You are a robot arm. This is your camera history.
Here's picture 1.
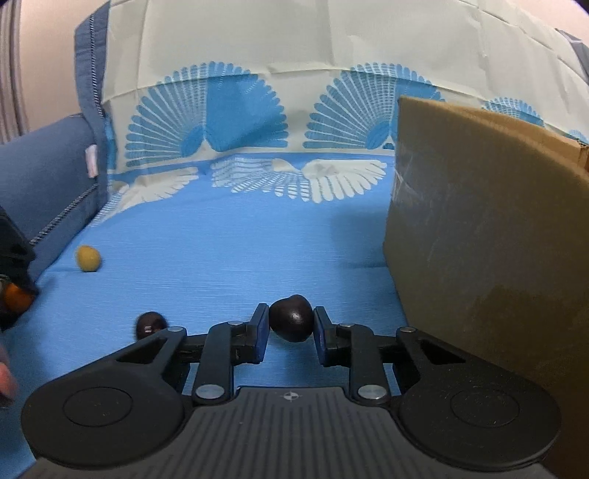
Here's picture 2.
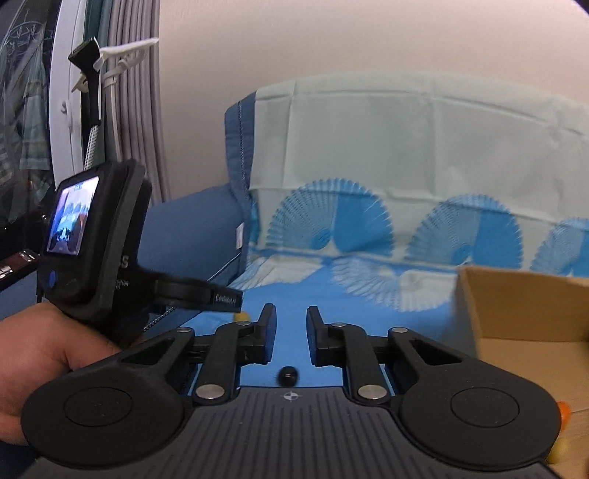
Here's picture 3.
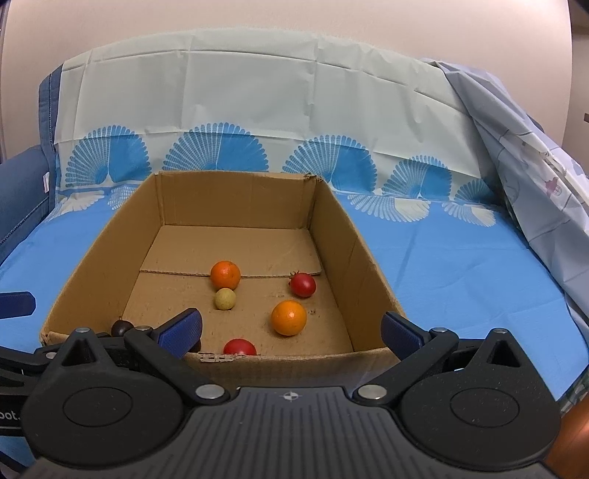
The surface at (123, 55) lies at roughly forty-nine centimetres from the camera.
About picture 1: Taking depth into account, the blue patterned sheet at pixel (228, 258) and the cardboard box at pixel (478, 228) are twenty centimetres apart.
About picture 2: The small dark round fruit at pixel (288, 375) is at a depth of thirty centimetres.
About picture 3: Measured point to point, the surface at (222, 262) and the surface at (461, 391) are thirty-three centimetres apart.
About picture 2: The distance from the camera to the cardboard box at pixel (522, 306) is twenty-six centimetres.
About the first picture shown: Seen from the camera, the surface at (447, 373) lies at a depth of six centimetres.
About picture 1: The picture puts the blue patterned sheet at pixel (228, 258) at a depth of twenty-four centimetres.
